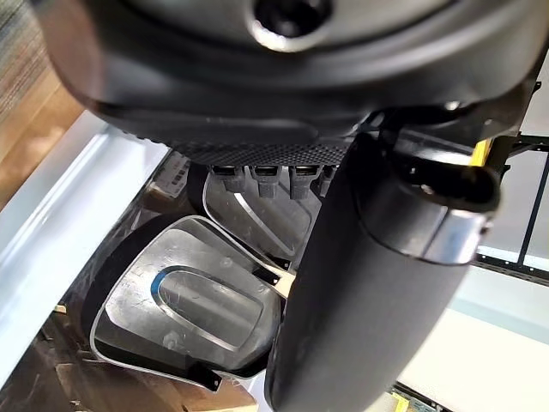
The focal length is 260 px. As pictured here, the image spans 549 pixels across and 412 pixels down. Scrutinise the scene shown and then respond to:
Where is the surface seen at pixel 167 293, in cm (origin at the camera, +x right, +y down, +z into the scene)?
(-13.4, 8.5, 28.9)

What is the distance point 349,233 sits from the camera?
0.066m

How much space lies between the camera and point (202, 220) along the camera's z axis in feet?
0.934

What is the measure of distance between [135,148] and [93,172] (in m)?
0.026

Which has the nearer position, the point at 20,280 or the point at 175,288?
the point at 20,280

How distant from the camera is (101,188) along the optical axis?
149mm

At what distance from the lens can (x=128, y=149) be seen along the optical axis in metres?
0.154

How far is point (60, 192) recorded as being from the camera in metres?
0.143

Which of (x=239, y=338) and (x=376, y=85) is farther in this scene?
(x=239, y=338)

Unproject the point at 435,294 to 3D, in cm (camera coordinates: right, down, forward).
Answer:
(3.7, 2.0, 6.6)

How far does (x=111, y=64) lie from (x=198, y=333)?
1.107ft

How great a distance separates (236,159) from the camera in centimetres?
9.4

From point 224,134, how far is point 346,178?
33mm

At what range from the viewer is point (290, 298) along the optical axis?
0.306ft

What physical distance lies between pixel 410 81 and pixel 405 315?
0.056 m

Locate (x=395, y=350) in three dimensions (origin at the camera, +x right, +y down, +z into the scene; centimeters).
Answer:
(3.2, 3.9, 7.7)

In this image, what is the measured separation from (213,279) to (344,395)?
258 mm

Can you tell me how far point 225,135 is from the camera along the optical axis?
64mm

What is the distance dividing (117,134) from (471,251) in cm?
18.0

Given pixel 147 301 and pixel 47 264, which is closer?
pixel 47 264

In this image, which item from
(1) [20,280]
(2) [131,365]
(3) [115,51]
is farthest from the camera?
(2) [131,365]

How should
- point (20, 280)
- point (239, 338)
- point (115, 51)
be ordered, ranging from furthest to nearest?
point (239, 338) > point (20, 280) > point (115, 51)

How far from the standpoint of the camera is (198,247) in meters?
0.298
